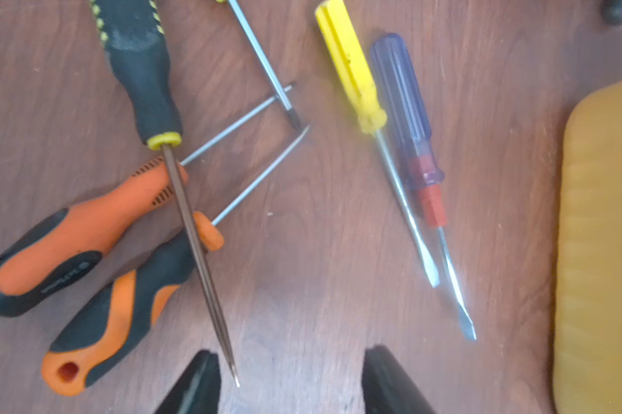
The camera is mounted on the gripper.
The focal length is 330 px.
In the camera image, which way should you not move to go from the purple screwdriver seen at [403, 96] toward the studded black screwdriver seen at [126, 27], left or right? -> Right
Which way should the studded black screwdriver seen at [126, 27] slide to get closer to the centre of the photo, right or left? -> Right
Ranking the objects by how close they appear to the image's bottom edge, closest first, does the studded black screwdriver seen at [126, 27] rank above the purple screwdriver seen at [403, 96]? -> No
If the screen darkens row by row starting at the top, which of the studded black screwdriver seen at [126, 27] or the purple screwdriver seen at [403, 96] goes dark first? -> The studded black screwdriver
